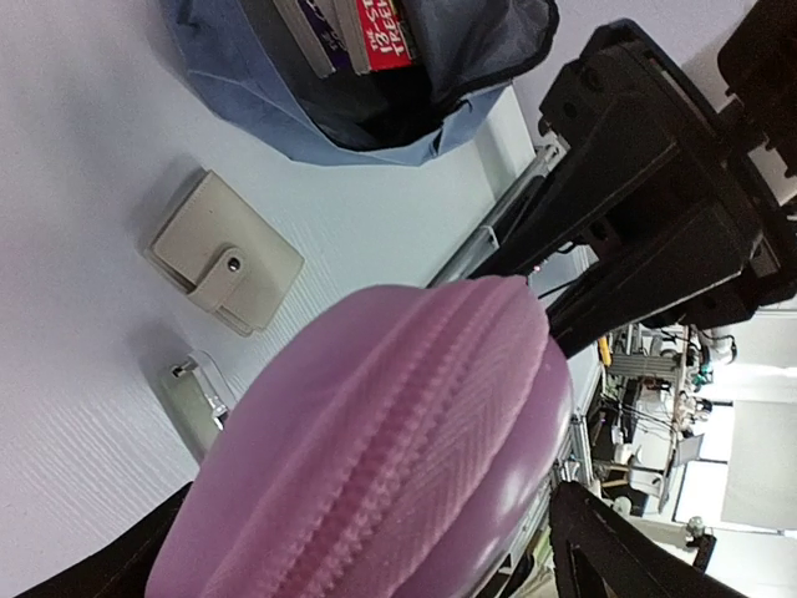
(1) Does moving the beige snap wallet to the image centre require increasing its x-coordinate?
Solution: yes
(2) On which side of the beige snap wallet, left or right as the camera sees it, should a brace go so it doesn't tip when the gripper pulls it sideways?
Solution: right
